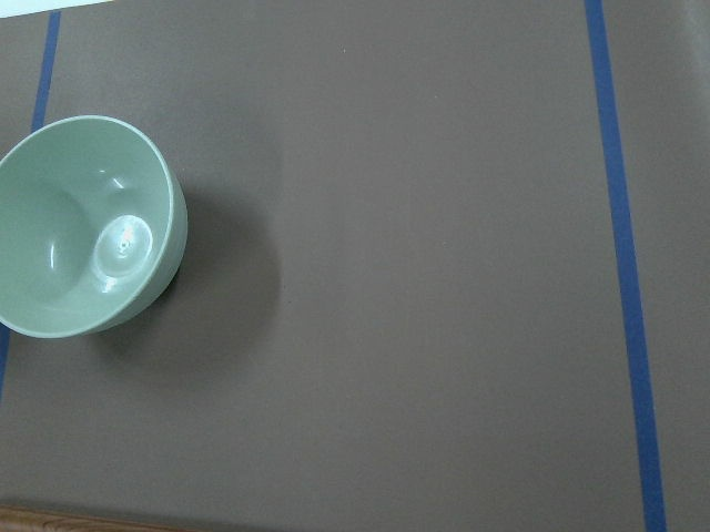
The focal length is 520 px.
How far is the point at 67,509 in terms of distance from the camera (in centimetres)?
31.6

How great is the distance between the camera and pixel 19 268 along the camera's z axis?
1.052ft

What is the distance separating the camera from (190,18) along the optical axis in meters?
0.389

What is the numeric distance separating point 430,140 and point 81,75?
0.275 meters

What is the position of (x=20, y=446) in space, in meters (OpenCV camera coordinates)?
(-0.217, 0.115, 0.332)

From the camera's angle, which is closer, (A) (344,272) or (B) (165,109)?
(A) (344,272)

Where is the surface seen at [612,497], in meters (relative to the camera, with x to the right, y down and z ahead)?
(0.132, 0.117, 0.264)

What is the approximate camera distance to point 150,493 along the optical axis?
309 millimetres

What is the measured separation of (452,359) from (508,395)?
0.036 metres

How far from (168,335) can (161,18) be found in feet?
0.804

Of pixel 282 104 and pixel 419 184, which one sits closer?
pixel 419 184

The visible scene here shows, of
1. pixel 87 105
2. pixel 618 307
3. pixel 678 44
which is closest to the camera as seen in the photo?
pixel 618 307

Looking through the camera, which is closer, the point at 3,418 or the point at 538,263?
the point at 538,263

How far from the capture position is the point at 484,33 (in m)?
0.341

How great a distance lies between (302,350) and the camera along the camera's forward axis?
12.29 inches

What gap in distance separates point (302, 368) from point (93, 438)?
0.464ft

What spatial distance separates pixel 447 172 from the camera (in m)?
0.322

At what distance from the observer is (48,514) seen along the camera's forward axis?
312mm

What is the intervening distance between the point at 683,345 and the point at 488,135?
162 millimetres

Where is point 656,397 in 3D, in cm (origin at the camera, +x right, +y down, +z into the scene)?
(15.8, 6.8, 27.1)

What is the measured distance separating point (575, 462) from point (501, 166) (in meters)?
0.173

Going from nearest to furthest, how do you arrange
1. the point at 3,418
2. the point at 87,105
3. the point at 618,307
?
the point at 618,307
the point at 3,418
the point at 87,105

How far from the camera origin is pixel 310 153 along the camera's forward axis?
1.125ft
